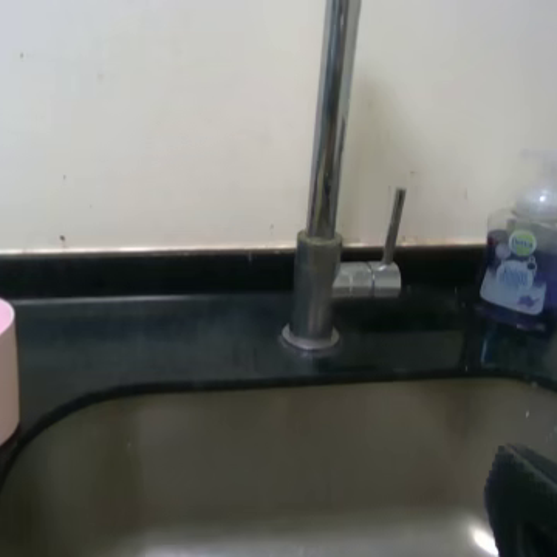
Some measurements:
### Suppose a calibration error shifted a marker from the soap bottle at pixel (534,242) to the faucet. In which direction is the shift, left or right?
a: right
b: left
b

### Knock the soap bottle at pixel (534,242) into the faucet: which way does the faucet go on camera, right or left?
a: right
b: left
b

